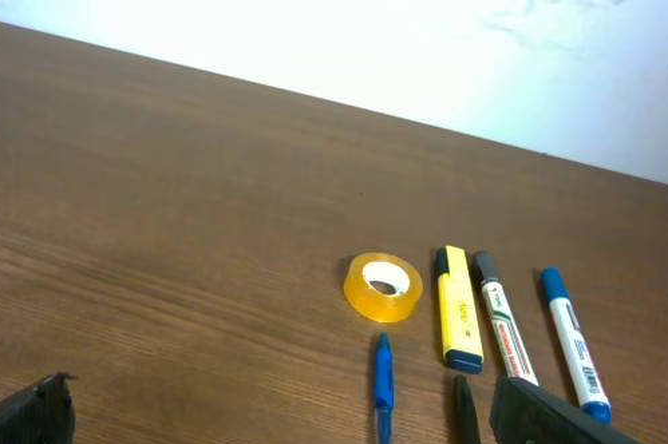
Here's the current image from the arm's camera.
Am I right that the yellow tape roll is wider than 3 cm? Yes
depth of the white marker at (512, 347) Around 29.6 cm
What's the range from the camera to the yellow tape roll? Around 33.1 cm
Can you tell how far the yellow highlighter is from the camera? Around 29.5 cm
